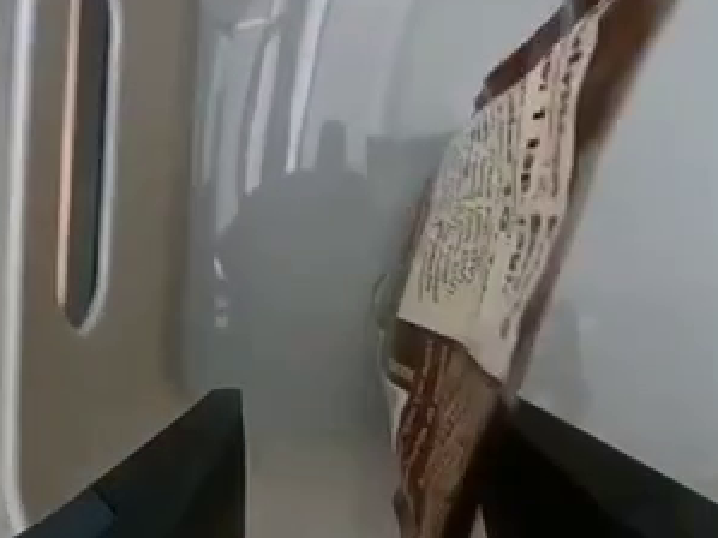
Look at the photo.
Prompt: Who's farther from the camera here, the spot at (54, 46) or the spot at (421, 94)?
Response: spot at (421, 94)

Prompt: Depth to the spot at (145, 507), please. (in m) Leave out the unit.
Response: 0.067

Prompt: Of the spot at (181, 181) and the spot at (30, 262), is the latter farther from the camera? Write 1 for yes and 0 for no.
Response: 0

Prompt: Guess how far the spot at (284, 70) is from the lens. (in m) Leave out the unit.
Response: 0.171

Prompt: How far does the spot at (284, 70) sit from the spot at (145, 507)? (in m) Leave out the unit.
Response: 0.122

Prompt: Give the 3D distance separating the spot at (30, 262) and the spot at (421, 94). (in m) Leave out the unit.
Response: 0.099

